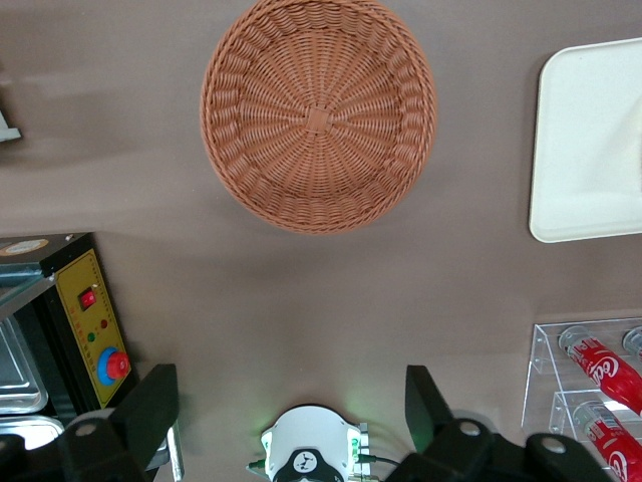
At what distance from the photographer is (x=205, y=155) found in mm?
553

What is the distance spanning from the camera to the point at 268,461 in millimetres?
670

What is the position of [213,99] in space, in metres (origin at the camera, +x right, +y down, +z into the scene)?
(-0.136, -0.180, 0.477)

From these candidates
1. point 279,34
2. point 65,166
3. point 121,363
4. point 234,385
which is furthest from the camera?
point 234,385

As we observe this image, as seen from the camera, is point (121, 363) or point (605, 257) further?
point (121, 363)

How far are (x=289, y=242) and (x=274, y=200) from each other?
0.083 meters

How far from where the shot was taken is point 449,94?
1.701 feet

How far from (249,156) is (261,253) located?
0.153 meters

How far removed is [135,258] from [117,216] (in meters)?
0.071

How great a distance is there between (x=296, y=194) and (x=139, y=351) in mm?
406

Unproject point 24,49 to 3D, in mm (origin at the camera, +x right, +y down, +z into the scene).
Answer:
(-390, -256, 507)

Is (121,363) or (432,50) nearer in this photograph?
(432,50)

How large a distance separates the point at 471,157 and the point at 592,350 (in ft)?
1.156

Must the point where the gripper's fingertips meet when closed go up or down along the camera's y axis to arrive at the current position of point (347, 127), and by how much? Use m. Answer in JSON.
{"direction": "up", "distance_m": 0.212}

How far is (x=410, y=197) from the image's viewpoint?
571mm

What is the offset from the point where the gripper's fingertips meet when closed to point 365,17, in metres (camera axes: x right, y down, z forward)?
(0.060, -0.312, 0.277)

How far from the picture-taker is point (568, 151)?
0.541 m

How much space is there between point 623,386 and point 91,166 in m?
0.803

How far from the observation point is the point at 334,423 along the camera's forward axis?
2.268ft

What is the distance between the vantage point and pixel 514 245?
0.597 metres

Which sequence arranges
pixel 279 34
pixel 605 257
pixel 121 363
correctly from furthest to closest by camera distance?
pixel 121 363, pixel 605 257, pixel 279 34

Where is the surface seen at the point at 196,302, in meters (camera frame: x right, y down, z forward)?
(-0.211, 0.093, 0.643)

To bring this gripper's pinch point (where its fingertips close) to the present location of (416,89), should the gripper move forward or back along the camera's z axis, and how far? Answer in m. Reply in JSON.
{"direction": "forward", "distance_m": 0.308}

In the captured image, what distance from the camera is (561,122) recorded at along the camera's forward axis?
527 mm

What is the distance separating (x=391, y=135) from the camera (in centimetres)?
52.4

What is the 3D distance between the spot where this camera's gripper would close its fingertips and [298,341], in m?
0.518

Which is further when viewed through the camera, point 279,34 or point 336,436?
point 336,436
